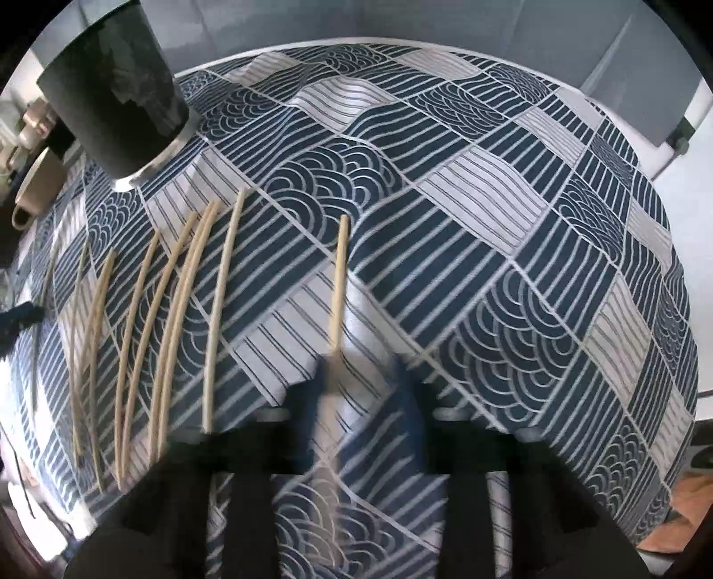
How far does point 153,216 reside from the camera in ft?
0.534

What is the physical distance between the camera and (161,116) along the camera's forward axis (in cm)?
14.9

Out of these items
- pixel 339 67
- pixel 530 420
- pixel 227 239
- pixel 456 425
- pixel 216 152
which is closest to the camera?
pixel 456 425

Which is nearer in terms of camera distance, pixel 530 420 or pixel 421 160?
pixel 530 420

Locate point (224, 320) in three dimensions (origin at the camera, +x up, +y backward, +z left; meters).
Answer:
(-0.013, -0.137, 0.071)

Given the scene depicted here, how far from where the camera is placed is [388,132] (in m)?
0.176

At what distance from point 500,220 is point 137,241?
0.258 metres

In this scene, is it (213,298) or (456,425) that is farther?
(213,298)

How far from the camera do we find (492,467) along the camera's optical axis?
6.1 centimetres

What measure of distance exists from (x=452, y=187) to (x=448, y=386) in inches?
4.77

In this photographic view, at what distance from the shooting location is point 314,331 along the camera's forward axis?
0.135 m

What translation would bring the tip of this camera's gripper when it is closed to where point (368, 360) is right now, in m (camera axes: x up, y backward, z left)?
(0.006, 0.000, -0.005)

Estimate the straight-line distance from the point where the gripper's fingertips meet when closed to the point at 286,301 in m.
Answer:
0.051

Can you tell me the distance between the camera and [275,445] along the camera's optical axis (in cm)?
7.3

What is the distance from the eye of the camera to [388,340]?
13.2 centimetres

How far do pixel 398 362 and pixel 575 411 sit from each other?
0.118 meters

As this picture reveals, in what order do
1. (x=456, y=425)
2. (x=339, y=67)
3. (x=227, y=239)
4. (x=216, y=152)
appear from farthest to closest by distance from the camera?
1. (x=339, y=67)
2. (x=216, y=152)
3. (x=227, y=239)
4. (x=456, y=425)

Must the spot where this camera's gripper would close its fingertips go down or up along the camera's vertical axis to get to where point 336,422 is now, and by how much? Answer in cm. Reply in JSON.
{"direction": "down", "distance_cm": 2.3}

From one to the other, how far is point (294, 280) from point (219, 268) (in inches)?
1.91

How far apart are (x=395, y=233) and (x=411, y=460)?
0.120 metres

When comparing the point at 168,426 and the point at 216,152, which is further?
the point at 216,152

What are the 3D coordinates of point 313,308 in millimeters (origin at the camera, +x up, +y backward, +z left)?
(-6, -138, 21)

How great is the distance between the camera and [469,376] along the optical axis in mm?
126

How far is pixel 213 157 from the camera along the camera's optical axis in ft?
0.579

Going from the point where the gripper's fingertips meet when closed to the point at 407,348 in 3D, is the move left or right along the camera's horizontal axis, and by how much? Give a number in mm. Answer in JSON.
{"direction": "right", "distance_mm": 24}

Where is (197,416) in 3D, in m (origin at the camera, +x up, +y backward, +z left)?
(-0.066, -0.121, 0.086)

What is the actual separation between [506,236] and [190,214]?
0.207 metres
